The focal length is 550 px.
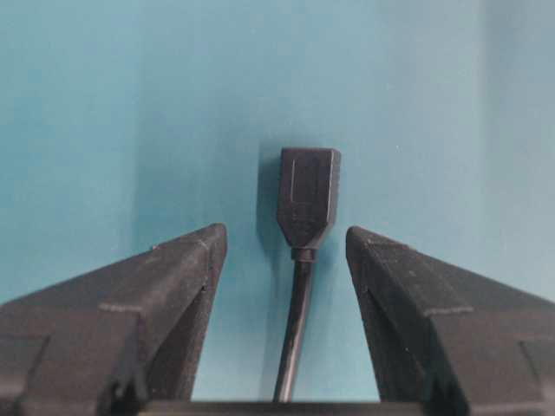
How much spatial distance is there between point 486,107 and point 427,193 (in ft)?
0.097

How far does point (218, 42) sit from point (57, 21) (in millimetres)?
46

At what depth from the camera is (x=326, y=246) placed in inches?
6.15

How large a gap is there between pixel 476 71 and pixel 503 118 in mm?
15

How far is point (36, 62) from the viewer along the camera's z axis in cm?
15.7

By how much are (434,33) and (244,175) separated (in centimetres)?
6.7

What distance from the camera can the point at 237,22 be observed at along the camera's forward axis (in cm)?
15.6

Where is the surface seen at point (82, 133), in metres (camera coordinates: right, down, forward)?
(-0.053, -0.021, 0.157)

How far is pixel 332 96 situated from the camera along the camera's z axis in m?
0.156

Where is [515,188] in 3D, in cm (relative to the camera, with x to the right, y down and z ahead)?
(7.0, -0.5, 15.5)

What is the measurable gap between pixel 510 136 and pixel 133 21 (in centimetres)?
11.1

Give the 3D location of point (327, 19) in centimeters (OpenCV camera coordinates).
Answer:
(1.7, -5.2, 15.6)

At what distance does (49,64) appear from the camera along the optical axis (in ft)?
0.515

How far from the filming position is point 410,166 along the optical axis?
15.6cm

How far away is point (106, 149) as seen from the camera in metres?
0.157

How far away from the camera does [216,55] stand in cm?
15.6

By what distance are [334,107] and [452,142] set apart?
0.035m

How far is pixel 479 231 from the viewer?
155 mm
